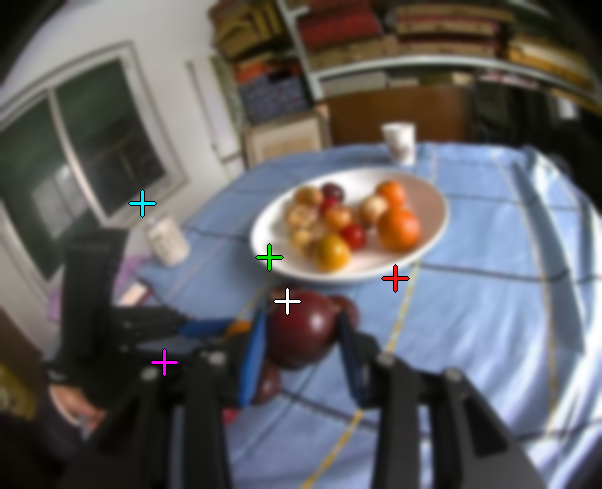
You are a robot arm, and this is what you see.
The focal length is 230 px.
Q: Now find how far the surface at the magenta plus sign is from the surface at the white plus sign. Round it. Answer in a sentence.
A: That's roughly 10 centimeters.
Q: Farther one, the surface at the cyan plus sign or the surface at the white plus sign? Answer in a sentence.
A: That's the surface at the cyan plus sign.
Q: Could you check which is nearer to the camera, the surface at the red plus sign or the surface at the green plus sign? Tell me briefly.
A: The surface at the red plus sign, I think.
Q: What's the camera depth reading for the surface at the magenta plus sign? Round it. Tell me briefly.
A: Around 12 centimeters.
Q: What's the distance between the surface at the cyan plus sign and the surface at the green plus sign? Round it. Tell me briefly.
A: About 132 centimeters.
